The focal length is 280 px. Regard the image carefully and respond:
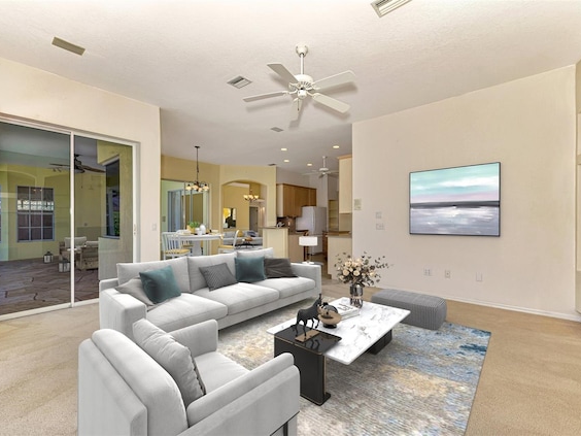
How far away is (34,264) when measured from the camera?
419 cm

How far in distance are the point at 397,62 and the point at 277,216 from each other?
7.53 metres

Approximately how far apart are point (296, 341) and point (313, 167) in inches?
334

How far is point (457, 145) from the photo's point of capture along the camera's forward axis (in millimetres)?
4292

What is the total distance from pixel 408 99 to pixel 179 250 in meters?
6.03

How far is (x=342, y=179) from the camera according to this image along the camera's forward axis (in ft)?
20.2

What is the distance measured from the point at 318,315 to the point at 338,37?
110 inches

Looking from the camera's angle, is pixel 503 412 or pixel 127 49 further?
pixel 127 49

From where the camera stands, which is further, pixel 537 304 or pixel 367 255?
pixel 367 255

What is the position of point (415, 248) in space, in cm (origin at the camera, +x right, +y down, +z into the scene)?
(218, 54, 471)

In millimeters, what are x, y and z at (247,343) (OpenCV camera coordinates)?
(-434, 1304, 2921)

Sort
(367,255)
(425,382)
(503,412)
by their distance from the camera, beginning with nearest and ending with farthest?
(503,412)
(425,382)
(367,255)

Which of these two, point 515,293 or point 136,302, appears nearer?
point 136,302

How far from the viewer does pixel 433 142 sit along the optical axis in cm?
453

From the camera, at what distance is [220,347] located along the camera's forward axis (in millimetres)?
2830

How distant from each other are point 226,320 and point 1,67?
405cm

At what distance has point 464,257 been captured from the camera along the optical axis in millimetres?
4222

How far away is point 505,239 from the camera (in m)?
3.87

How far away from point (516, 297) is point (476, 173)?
6.11 ft

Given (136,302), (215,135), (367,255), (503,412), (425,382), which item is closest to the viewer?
(503,412)

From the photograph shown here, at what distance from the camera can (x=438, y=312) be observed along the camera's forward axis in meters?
3.11

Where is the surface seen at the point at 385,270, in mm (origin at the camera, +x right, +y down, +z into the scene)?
(1773, 971, 5053)

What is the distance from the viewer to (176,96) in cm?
445
